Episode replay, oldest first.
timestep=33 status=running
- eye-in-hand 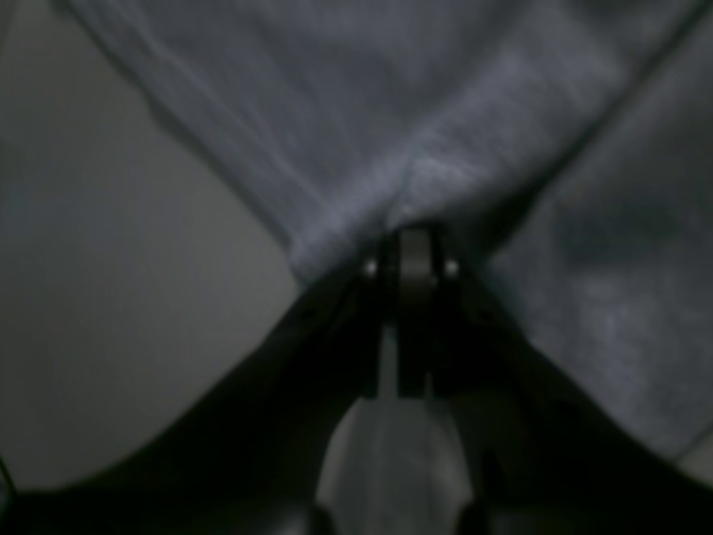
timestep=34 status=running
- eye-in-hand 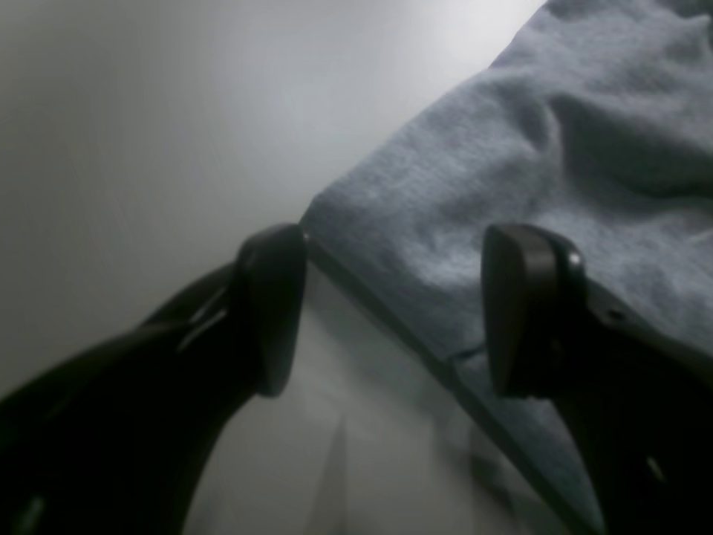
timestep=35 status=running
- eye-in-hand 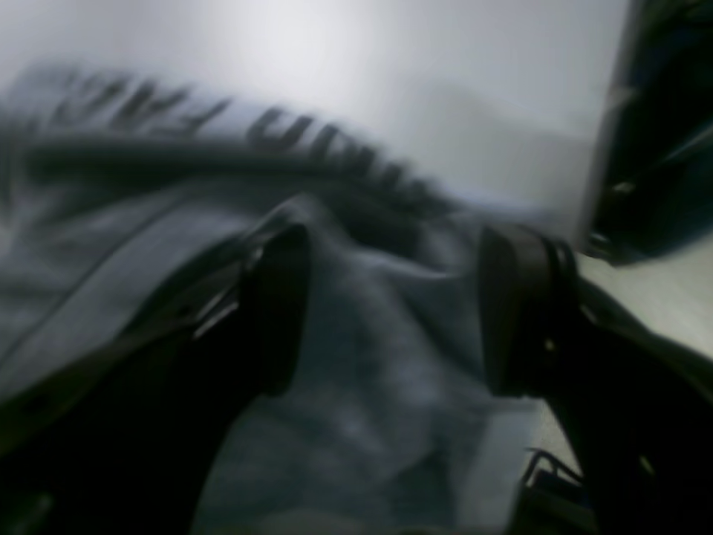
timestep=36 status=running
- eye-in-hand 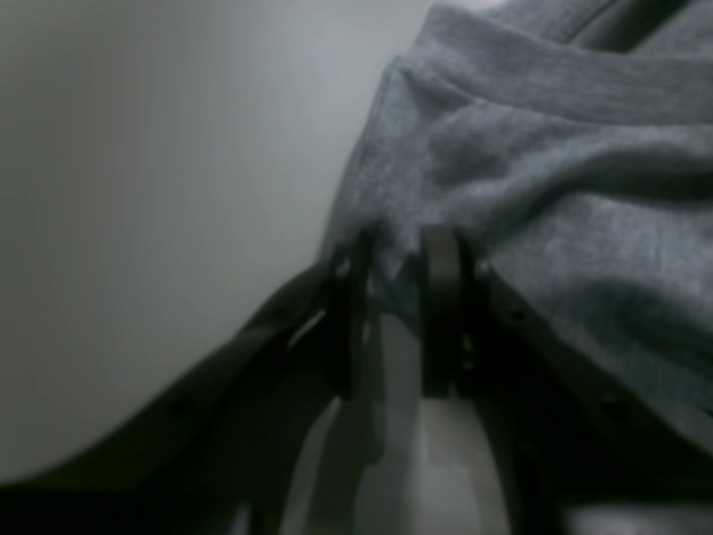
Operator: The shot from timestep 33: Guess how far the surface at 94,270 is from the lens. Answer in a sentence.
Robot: The camera is 27.8 cm from the surface at 94,270.
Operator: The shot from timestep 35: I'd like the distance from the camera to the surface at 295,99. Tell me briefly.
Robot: 26.4 cm, roughly.
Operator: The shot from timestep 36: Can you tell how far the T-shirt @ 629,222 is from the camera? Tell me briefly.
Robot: Depth: 10.3 cm.
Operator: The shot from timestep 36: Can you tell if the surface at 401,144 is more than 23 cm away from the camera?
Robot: Nope.
